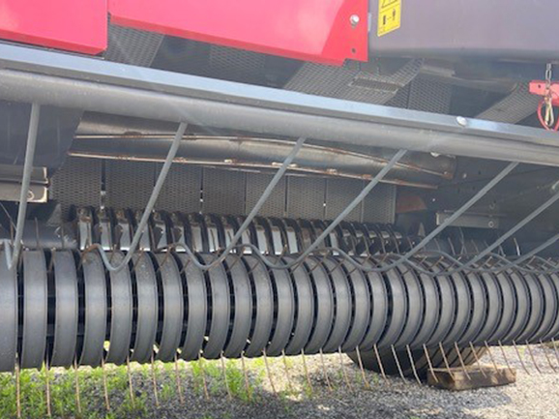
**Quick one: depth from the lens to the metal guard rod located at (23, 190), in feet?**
4.3 ft

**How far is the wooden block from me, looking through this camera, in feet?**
8.3 ft

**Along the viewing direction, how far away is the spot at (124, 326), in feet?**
5.1 ft

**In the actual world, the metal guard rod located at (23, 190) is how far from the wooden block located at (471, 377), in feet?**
5.7 ft

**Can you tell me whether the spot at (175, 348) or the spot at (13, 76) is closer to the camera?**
the spot at (13, 76)

